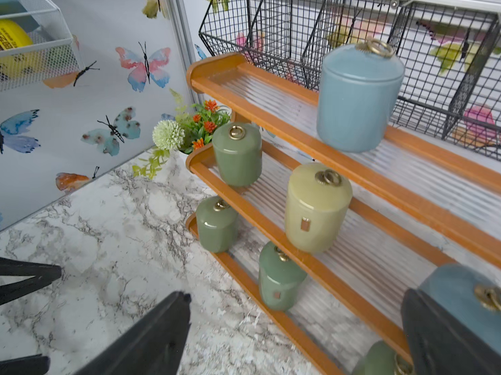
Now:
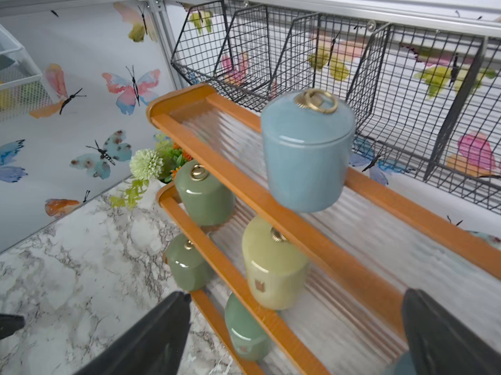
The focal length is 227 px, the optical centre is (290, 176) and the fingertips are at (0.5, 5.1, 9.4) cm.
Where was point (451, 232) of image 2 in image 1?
[478, 170]
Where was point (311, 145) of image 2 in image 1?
[372, 82]
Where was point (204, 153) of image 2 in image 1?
[251, 109]
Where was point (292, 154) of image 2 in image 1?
[355, 91]
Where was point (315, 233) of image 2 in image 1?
[364, 168]
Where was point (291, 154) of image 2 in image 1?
[354, 91]
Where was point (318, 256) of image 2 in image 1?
[373, 183]
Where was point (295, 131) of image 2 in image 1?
[358, 70]
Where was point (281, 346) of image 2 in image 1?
[321, 282]
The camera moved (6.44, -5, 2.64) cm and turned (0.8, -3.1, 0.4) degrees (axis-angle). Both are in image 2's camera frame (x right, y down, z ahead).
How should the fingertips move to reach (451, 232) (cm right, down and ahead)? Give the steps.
Same point in image 1: (478, 170)
Lens distortion: small
Corrected for the turn = (478, 170) rotated by (-0.8, 3.1, -0.4) degrees = (500, 172)
Shift in y = 172 - 232 = -60 px
Pixels from centre = 172 - 176 = -4 px
Depth = (focal length * move down - pixels from centre * move ahead) / shift = (227 * (-5) - (-4) * 2.64) / (-60) = (-1135 - (-10.56)) / (-60) = -1124.44 / (-60) = 18.7 cm
Right of the camera: about 13.3 cm
Down from the camera: about 4.4 cm
Offset = (right, down, depth) - fingertips = (13.3, 4.4, 18.7) - (0.5, 5.1, 9.4) = (12.8, -0.7, 9.3) cm
If I closed now, would that point be between the fingertips? no
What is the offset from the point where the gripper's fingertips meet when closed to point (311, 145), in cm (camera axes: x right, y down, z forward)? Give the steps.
Same point in image 1: (372, 82)
Lens distortion: small
Corrected for the turn = (372, 82) rotated by (-0.8, 3.1, -0.4) degrees = (385, 83)
Shift in x = 385 - 311 = 74 px
Pixels from centre = 385 - 290 = 95 px
Depth = (focal length * move right - pixels from centre * move ahead) / shift = (227 * 6.44 - 95 * 2.64) / 74 = (1461.88 - 250.8) / 74 = 1211.08 / 74 = 16.4 cm
Right of the camera = (x - centre x) * depth / focal length = (311 - 290) * 16.4 / 227 = 1.5 cm
Down from the camera = (y - centre y) * depth / focal length = (145 - 176) * 16.4 / 227 = -2.2 cm
Offset = (right, down, depth) - fingertips = (1.5, -2.2, 16.4) - (0.5, 5.1, 9.4) = (1.0, -7.3, 7.0) cm
If I closed now, would that point be between the fingertips? no
